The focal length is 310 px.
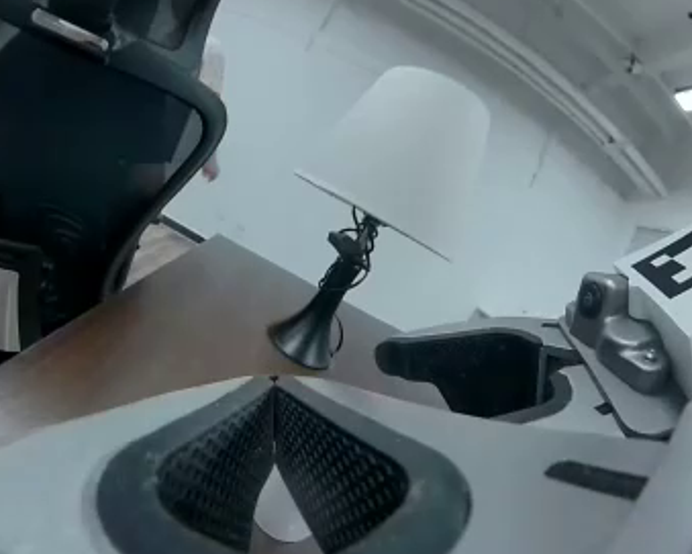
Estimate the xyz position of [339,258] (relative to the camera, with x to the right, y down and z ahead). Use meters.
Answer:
(-0.007, -0.022, 0.380)

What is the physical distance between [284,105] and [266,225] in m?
1.069

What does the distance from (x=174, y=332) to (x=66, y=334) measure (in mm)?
109

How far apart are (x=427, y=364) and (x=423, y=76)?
10.75 inches

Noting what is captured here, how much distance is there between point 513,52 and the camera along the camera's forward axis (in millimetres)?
2018

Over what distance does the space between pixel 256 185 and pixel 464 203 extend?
2.441m

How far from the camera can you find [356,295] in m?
2.881

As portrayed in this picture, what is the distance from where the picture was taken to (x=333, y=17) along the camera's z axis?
85.03 inches

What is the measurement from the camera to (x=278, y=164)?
244.6cm

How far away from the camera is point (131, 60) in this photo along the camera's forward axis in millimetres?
226

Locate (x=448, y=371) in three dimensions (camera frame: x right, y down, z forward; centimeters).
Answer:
(6.4, 5.8, 19.4)

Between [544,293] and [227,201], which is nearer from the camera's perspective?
[227,201]

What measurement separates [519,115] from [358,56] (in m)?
1.636

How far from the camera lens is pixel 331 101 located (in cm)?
236.3

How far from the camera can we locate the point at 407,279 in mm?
2886

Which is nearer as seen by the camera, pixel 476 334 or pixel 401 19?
pixel 476 334

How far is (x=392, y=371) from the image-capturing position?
20.2cm

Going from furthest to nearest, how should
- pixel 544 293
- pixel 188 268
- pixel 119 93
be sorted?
pixel 544 293
pixel 188 268
pixel 119 93

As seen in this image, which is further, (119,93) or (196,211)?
(196,211)

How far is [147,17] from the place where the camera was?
0.766ft

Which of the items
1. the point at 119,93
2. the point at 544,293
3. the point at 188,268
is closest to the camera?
the point at 119,93

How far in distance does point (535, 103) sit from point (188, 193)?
343.8 centimetres

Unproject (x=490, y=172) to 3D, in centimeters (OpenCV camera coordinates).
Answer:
(136.6, -90.8, 272.2)
